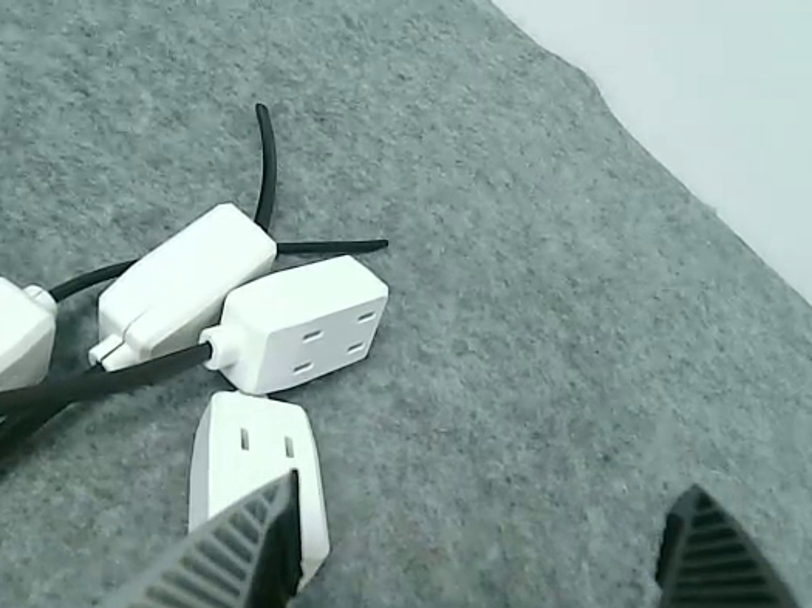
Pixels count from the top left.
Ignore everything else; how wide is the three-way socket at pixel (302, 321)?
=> Roughly 0.032 meters.
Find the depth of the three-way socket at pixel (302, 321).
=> Roughly 0.183 meters.
